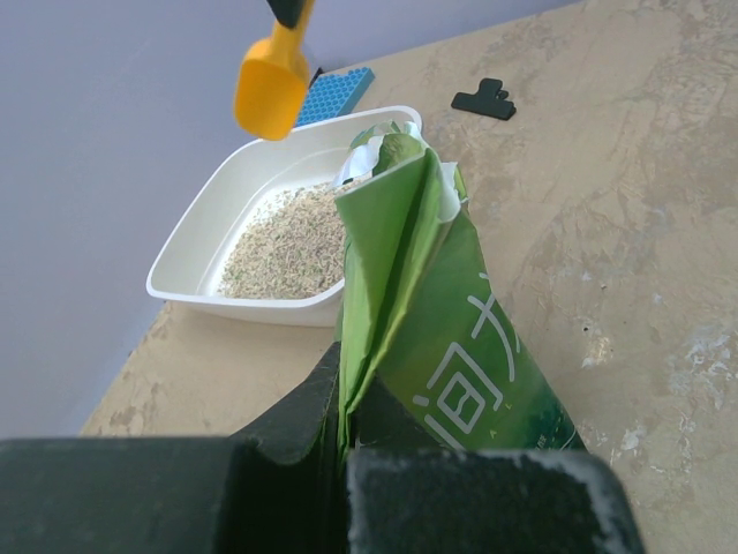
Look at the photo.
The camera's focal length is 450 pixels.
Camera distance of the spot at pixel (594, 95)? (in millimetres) It's about 487 millimetres away.
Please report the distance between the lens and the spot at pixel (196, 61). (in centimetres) About 73.4 centimetres.
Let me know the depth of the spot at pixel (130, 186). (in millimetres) 666 millimetres or so.
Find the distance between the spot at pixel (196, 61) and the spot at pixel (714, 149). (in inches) 28.6 inches or so.
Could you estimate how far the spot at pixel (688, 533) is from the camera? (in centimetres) 25.0 centimetres or so.
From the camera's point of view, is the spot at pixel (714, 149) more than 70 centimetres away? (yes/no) No
